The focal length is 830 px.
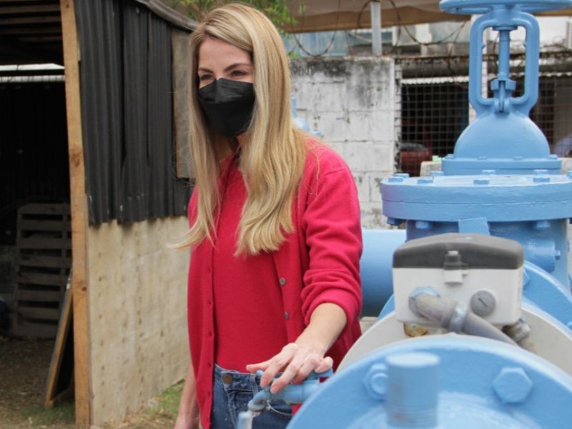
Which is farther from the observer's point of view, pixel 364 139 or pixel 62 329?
pixel 364 139

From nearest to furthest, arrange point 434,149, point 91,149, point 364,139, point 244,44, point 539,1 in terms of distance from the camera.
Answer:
1. point 244,44
2. point 539,1
3. point 91,149
4. point 364,139
5. point 434,149

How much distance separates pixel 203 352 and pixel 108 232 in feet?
10.2

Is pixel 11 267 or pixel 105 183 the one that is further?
pixel 11 267

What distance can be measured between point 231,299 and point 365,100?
234 inches

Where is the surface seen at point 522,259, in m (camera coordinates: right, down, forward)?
(0.37, 0.07, 1.29)

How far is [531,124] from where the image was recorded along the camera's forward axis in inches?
141

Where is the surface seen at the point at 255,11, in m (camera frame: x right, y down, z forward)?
(-0.07, -0.48, 1.95)

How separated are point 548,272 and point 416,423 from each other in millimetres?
1183

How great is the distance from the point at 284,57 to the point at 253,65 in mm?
74

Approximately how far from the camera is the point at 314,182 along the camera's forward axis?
1.86 m

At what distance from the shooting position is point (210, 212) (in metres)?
2.02

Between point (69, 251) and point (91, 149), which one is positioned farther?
point (69, 251)

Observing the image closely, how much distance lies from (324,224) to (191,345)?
0.55 metres

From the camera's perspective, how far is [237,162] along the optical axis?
206 centimetres

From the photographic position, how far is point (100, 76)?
4840 mm

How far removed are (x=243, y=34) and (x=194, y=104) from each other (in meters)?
0.28

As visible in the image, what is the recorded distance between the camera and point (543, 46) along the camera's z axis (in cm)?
1302

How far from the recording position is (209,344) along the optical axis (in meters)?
1.99

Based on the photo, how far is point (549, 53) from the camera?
930 cm

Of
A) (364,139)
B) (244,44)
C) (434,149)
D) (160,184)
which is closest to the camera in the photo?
(244,44)

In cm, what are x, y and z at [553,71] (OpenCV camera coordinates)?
(324, -173, 1003)

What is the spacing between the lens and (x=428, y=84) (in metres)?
9.21
